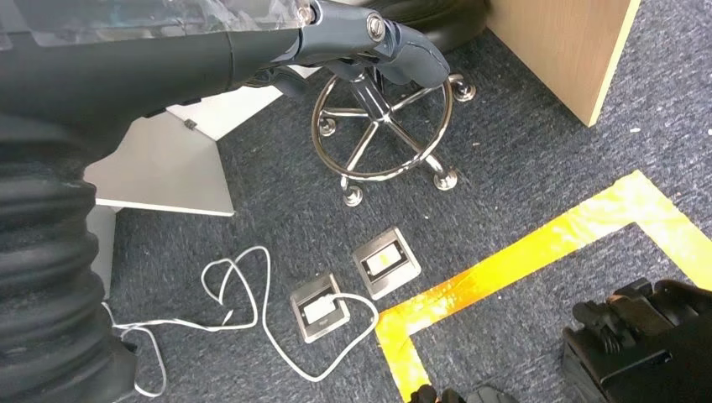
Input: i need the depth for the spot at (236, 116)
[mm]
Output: Around 1021 millimeters.
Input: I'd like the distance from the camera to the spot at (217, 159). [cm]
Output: Around 102.0 centimeters.
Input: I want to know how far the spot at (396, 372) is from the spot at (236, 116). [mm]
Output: Around 777 millimeters.
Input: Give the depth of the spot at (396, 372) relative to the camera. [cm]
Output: Around 65.8 centimeters.
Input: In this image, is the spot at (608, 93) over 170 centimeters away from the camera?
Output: No.
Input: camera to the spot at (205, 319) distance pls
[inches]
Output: Around 34.1 inches.
